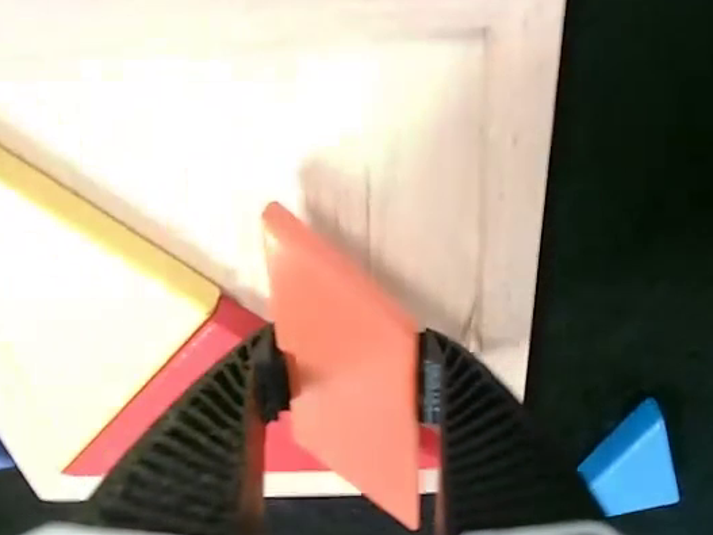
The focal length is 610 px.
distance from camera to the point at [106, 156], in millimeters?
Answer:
114
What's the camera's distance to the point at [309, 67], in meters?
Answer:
0.104
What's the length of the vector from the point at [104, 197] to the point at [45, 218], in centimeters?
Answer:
1.2
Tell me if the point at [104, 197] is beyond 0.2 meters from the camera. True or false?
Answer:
False.
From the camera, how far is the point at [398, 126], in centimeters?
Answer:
10.9
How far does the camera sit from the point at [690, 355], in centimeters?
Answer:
14.2
